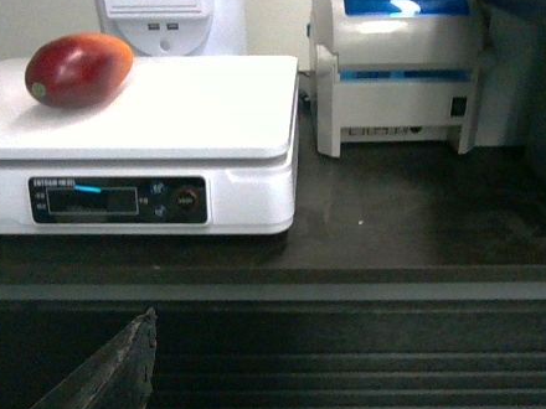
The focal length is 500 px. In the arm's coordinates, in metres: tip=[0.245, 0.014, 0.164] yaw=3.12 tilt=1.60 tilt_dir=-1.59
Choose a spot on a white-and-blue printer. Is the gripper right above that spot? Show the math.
White-and-blue printer: at (398, 61)
Going straight down, the gripper lands: below the image
Offset right in the image ≈ 0.075 m
Offset up in the image ≈ 0.426 m
Image right, in the arm's axes = (cos(yaw), sin(yaw)) = (cos(3.12), sin(3.12)) = (-1.000, 0.022)
Image up, in the arm's axes = (-sin(yaw), cos(yaw)) = (-0.022, -1.000)
Move = offset right · image right + offset up · image up = 0.075 · (-1.000, 0.022) + 0.426 · (-0.022, -1.000) = (-0.084, -0.424) m
Target = tip + move = (0.245, 0.014) + (-0.084, -0.424) = (0.161, -0.410) m
Length of the move = √((-0.084)² + (-0.424)²) = 0.432 m
Lined up (within 0.02 m)? 0.432 ≥ 0.02, so no
